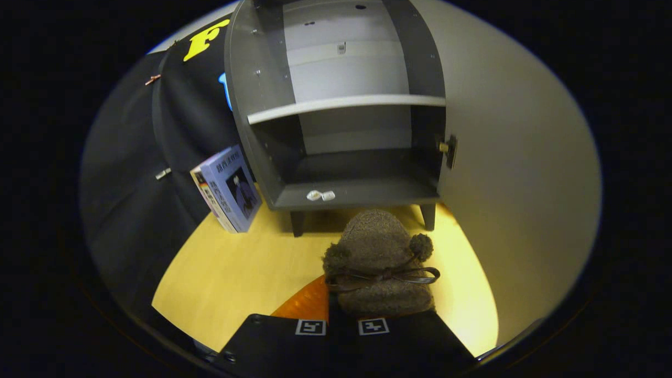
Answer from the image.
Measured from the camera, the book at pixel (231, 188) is 44.1 cm away.
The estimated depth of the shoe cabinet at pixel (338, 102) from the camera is 27.2 cm.
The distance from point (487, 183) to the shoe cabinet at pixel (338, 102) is 26.9 cm.
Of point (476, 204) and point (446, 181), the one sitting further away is point (446, 181).
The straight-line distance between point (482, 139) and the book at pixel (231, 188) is 56.2 cm.
